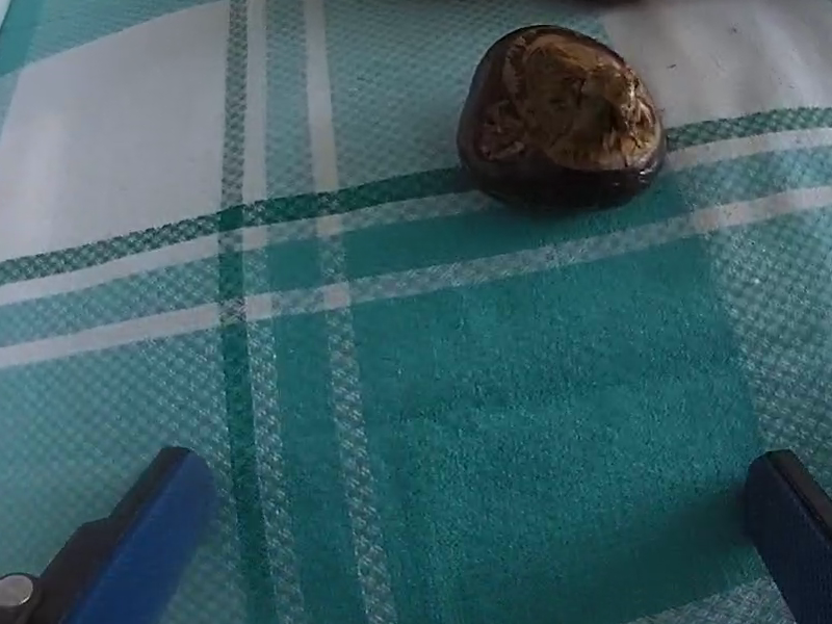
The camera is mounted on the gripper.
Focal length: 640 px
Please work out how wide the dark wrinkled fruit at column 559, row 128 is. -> approximately 4 cm
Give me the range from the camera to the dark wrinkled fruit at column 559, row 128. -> approximately 12 cm
